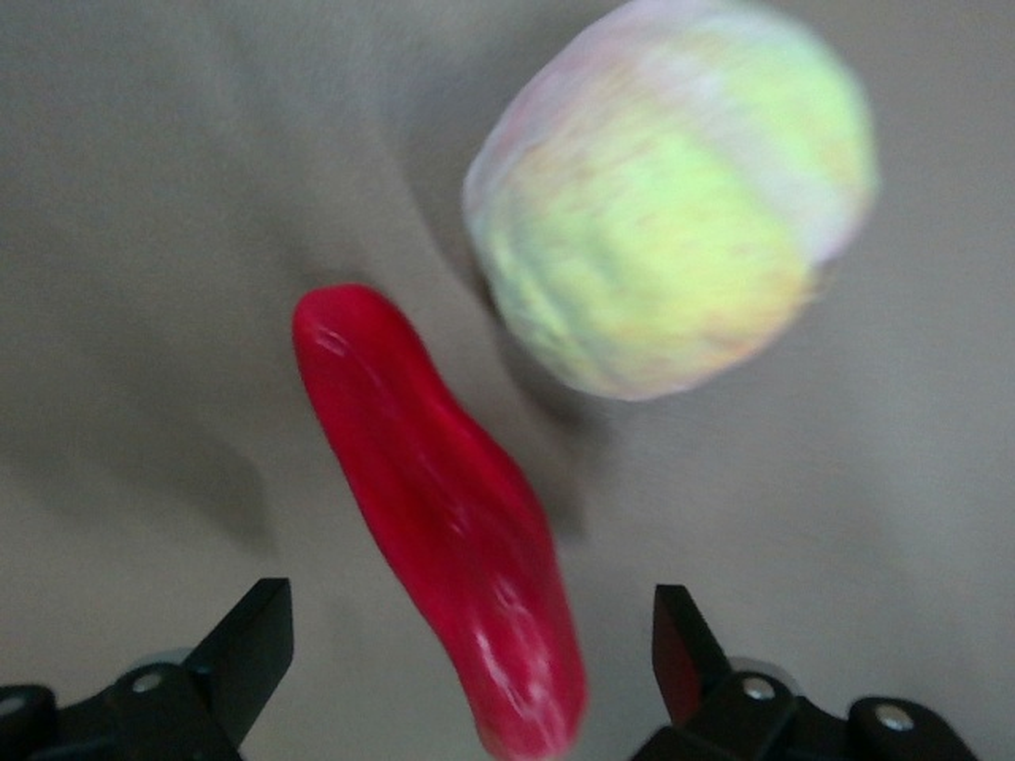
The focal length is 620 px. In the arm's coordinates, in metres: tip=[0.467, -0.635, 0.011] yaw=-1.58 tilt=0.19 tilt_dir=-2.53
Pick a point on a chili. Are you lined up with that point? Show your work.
Chili: pixel (436, 523)
Where the gripper would land: (473, 619)
Error right in the picture ~ -0.007 m
Error up in the picture ~ 0.034 m
Picture right, in the arm's axes = (cos(yaw), sin(yaw)) = (cos(-1.58), sin(-1.58)) = (-0.009, -1.000)
Picture up, in the arm's axes = (-sin(yaw), cos(yaw)) = (1.000, -0.009)
Move = error right * picture right + error up * picture up = -0.007 * (-0.009, -1.000) + 0.034 * (1.000, -0.009) = (0.034, 0.007) m
Target = tip + move = (0.467, -0.635) + (0.034, 0.007) = (0.501, -0.628) m
Distance to move = sqrt(0.034**2 + 0.007**2) = 0.035 m
Lined up (within 0.02 m)? 0.035 >= 0.02, so no
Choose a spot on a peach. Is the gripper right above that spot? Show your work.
Peach: pixel (674, 206)
Where the gripper would land: (473, 619)
Error right in the picture ~ 0.038 m
Error up in the picture ~ 0.104 m
Picture right, in the arm's axes = (cos(yaw), sin(yaw)) = (cos(-1.58), sin(-1.58)) = (-0.009, -1.000)
Picture up, in the arm's axes = (-sin(yaw), cos(yaw)) = (1.000, -0.009)
Move = error right * picture right + error up * picture up = 0.038 * (-0.009, -1.000) + 0.104 * (1.000, -0.009) = (0.104, -0.039) m
Target = tip + move = (0.467, -0.635) + (0.104, -0.039) = (0.571, -0.674) m
Distance to move = sqrt(0.104**2 + (-0.039)**2) = 0.111 m
Lined up (within 0.02 m)? 0.111 >= 0.02, so no
